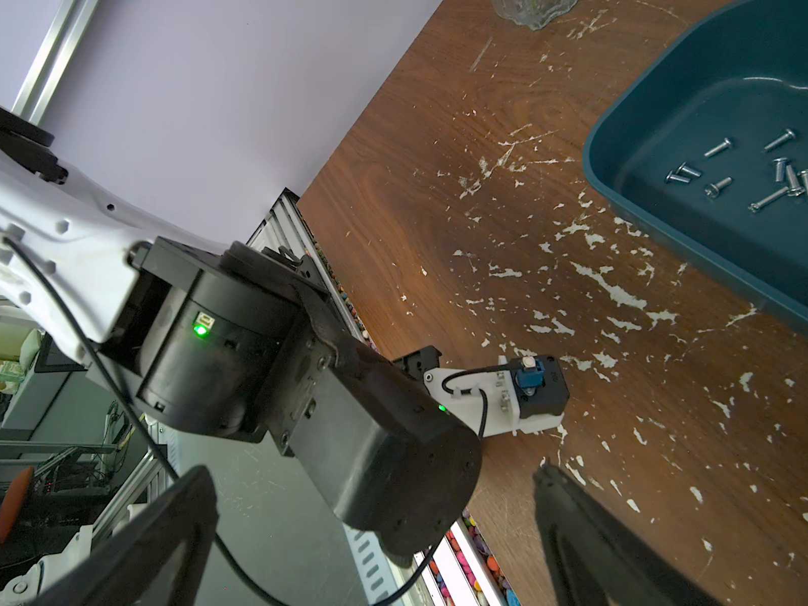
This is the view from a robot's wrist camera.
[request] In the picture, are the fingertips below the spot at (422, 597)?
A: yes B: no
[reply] B: no
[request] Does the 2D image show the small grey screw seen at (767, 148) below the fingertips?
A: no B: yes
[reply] A: no
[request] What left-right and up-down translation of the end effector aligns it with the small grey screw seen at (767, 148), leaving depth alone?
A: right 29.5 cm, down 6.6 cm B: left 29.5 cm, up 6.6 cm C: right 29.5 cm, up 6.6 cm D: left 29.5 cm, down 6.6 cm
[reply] C: right 29.5 cm, up 6.6 cm
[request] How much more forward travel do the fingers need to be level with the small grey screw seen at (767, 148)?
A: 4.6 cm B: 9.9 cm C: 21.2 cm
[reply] C: 21.2 cm
